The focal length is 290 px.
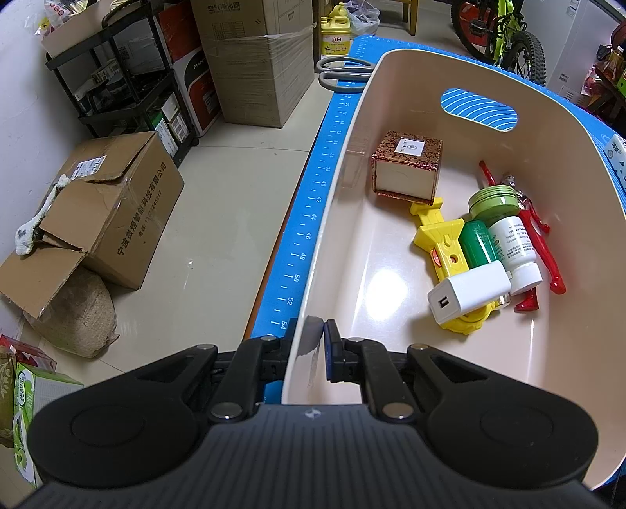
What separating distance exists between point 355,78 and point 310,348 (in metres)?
0.37

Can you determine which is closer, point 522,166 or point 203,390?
point 203,390

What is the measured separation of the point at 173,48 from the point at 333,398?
0.97 metres

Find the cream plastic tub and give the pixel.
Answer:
(567, 172)

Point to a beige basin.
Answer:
(579, 188)

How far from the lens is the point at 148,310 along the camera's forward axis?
677 millimetres

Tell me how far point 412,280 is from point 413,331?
0.134 ft

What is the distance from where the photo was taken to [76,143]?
0.69 metres

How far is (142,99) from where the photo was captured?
65.5 cm

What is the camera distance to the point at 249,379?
0.07 metres

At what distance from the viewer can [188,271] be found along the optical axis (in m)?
0.73

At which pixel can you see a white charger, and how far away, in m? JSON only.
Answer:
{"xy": [468, 292], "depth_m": 0.157}

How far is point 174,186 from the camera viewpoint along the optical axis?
2.633 ft

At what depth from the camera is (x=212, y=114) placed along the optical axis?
96.0 centimetres

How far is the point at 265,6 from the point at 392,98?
2.166 feet

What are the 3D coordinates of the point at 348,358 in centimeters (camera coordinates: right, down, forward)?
(1.1, 3.6, 9.6)

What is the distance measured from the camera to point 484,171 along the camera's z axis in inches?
10.04

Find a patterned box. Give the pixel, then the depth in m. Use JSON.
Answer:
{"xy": [407, 166], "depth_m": 0.219}

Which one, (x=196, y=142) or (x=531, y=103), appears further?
(x=196, y=142)

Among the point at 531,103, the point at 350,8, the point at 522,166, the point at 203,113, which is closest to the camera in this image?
the point at 531,103

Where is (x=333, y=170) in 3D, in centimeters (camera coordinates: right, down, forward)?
(1.7, -8.0, 27.0)
